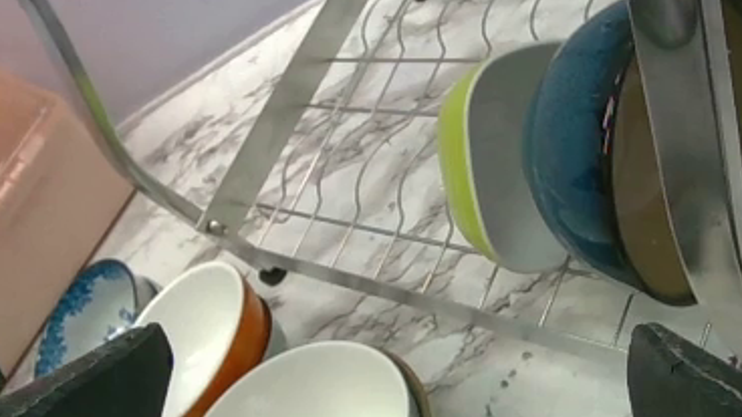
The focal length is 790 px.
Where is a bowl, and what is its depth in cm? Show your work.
Location: (482, 113)
Edges: (496, 57), (504, 266)
Span in pixels = √((504 - 496)² + (266 - 57)²) = 209 px
Physical span ≈ 9.0 cm
Depth = focal length · physical span / span in pixels = 790 · 9.0 / 209 = 34.0 cm
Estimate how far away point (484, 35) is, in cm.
57.4
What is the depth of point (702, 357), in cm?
12.1
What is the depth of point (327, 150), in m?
0.62
